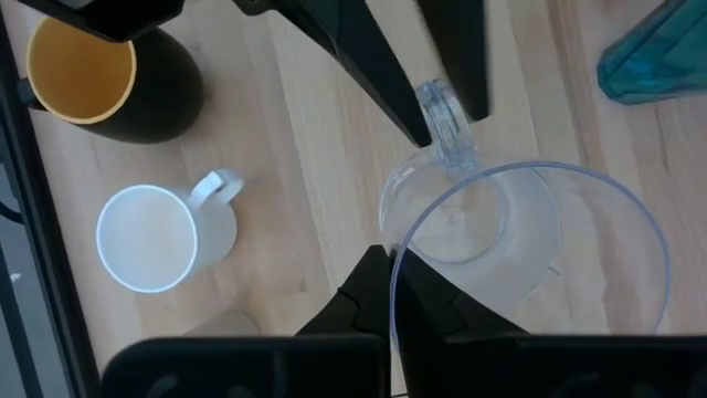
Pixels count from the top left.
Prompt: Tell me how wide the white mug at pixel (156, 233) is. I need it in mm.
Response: Around 74 mm

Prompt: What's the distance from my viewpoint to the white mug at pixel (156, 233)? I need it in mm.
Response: Around 287 mm

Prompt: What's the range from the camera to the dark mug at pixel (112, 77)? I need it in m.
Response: Around 0.293 m

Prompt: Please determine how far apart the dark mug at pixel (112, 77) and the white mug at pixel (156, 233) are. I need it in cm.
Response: Around 13.5 cm

